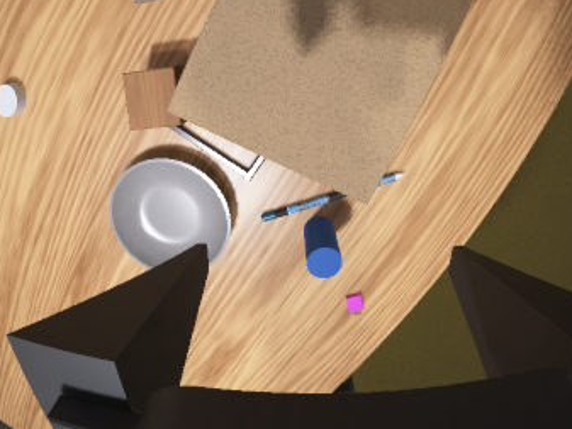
The distance from the camera to the bowl seen at (167, 212) is 34.8 centimeters.
The distance from the camera to the spot at pixel (396, 77) is 21.1 centimeters.
The distance from the camera to the pen seen at (319, 200) is 33.9 centimeters.
The distance from the camera to the hex key seen at (219, 155) is 32.5 centimeters.
The distance from the camera to the cylinder seen at (321, 248) is 29.7 centimeters.
The distance from the camera to the box seen at (328, 33) is 20.1 centimeters.
The plug seen at (355, 302) lies at roughly 38.2 centimeters from the camera.
